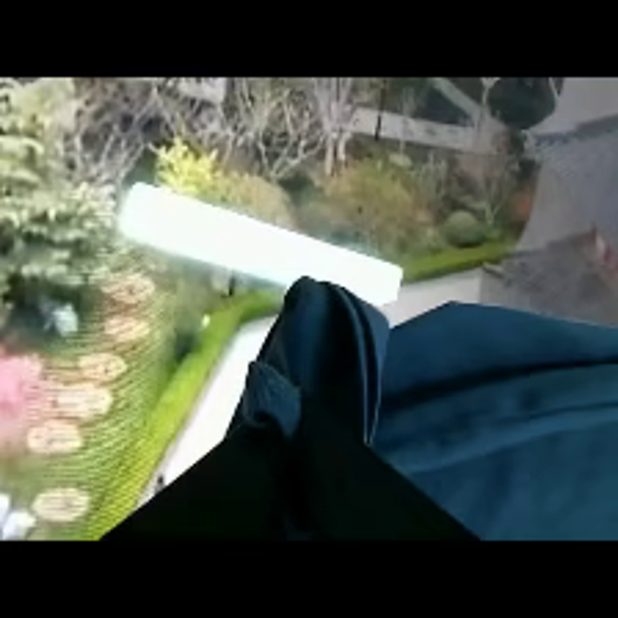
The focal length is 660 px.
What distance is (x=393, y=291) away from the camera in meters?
0.271

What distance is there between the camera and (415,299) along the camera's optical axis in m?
0.276

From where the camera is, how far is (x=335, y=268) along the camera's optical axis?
26.0 cm

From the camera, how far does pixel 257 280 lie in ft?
0.811

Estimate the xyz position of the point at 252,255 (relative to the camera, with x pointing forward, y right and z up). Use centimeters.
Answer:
(24.6, -1.3, 2.4)

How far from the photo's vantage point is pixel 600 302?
0.314 metres

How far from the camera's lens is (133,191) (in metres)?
0.228

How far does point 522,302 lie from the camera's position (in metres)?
0.298

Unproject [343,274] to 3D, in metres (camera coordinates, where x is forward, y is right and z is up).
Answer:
(0.261, 0.022, 0.018)

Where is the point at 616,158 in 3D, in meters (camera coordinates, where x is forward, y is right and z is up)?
(0.310, 0.154, 0.076)

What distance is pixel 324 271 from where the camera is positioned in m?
0.257

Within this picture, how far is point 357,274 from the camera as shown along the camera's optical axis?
0.264m
